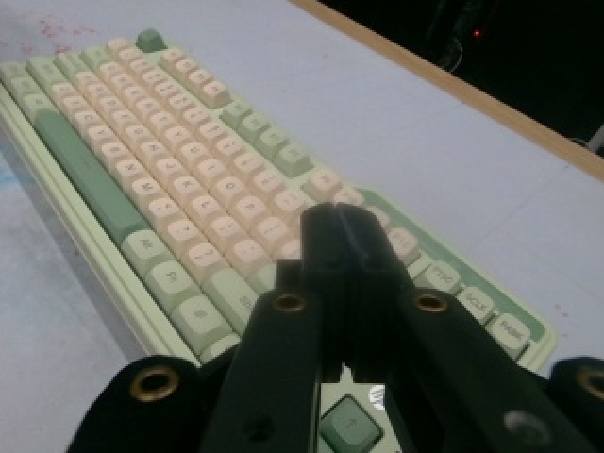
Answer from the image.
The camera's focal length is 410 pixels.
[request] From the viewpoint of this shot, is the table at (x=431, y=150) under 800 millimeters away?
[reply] Yes
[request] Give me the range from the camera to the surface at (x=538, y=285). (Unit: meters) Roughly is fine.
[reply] Estimated at 0.26 meters.
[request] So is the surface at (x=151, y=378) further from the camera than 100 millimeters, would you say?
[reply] No
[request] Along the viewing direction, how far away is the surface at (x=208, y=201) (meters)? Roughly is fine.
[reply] Estimated at 0.22 meters.
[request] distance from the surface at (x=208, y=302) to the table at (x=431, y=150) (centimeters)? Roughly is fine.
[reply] roughly 25 centimeters
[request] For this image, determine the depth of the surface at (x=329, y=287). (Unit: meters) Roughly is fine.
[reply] Close to 0.08 meters.
